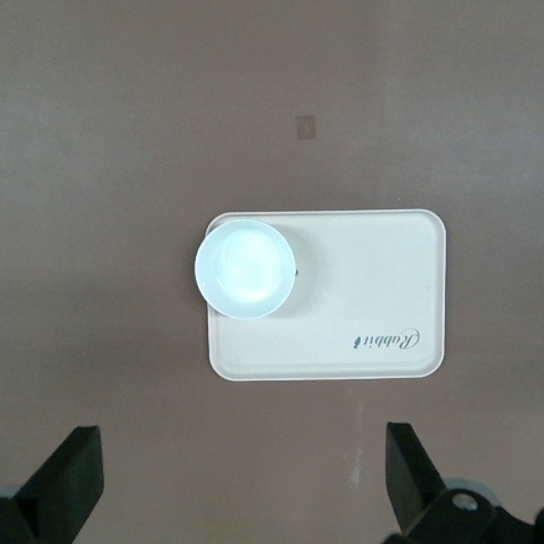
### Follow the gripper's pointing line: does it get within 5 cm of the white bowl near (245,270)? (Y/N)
Y

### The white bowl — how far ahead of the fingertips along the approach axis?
43.9 cm

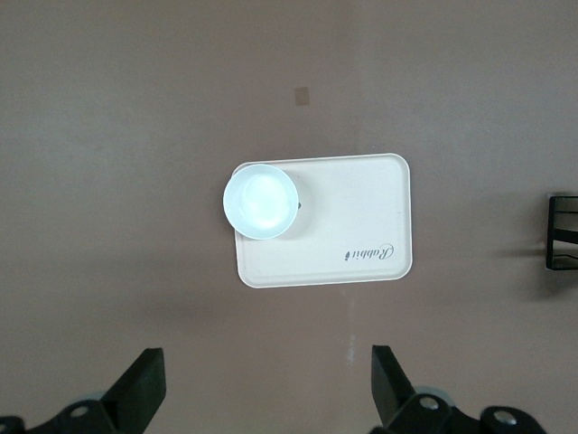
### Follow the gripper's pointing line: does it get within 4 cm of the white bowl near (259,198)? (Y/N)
N

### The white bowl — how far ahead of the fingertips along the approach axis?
43.0 cm

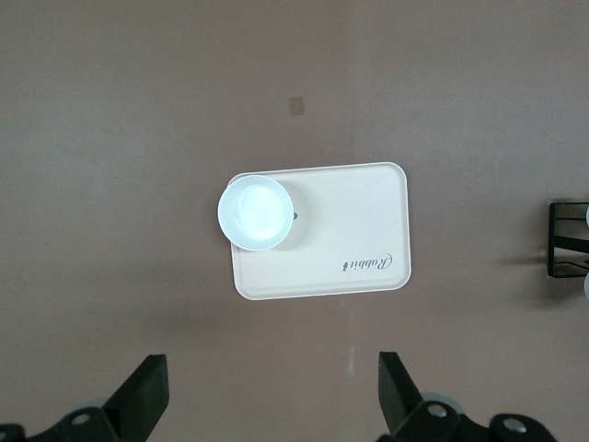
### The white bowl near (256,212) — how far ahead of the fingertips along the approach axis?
43.4 cm

